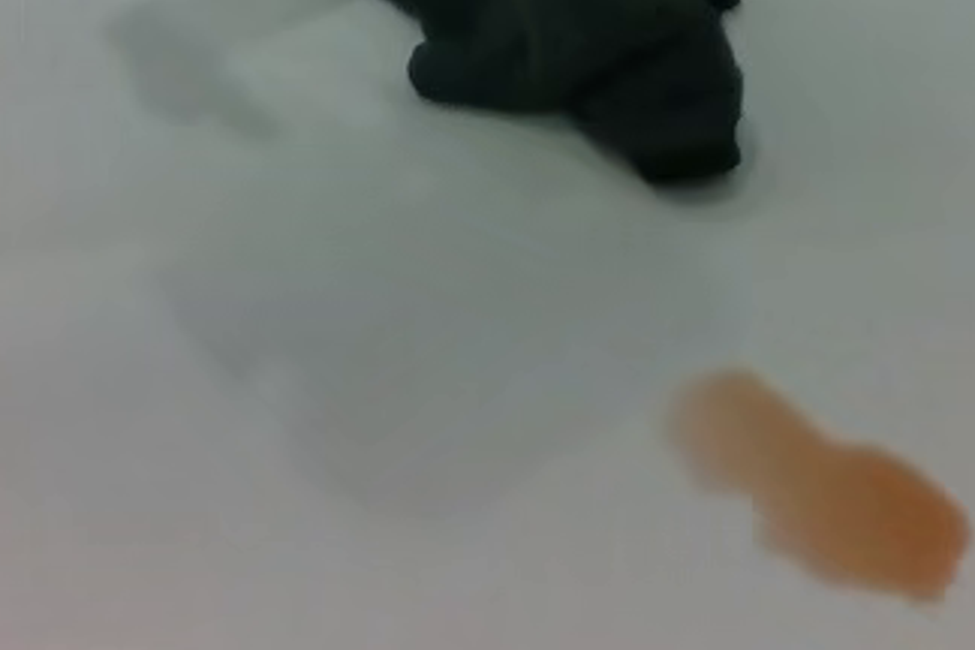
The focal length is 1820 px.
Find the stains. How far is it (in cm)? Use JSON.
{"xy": [823, 485], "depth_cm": 37.2}
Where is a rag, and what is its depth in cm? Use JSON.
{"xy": [543, 25], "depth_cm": 45.0}
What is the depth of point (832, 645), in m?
0.342
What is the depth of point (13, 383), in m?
0.390
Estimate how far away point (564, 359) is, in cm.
39.9
